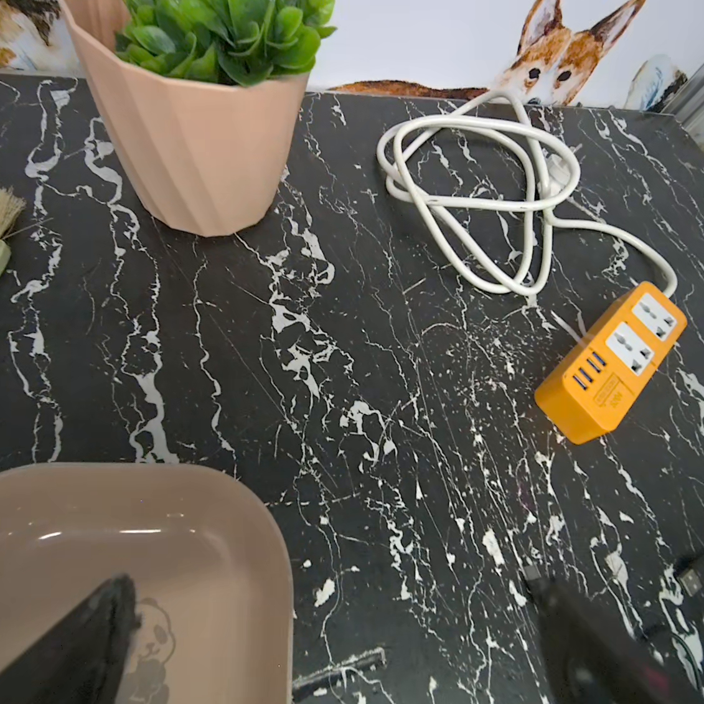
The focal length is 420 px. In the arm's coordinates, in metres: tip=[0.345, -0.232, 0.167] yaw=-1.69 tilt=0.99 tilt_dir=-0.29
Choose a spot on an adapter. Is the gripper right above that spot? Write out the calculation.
Adapter: at (588, 393)
Spot straight below the gripper: (265, 603)
Gap right in the image ~ 0.218 m
Gap up in the image ~ 0.125 m
Image right, in the arm's axes = (cos(yaw), sin(yaw)) = (cos(-1.69), sin(-1.69)) = (-0.119, -0.993)
Image up, in the arm's axes = (-sin(yaw), cos(yaw)) = (0.993, -0.119)
Move = gap right * image right + gap up * image up = 0.218 * (-0.119, -0.993) + 0.125 * (0.993, -0.119) = (0.098, -0.231) m
New position = tip + move = (0.345, -0.232) + (0.098, -0.231) = (0.443, -0.463) m
Distance to move = sqrt(0.098**2 + (-0.231)**2) = 0.251 m
Lined up (within 0.02 m)? 0.251 >= 0.02, so no
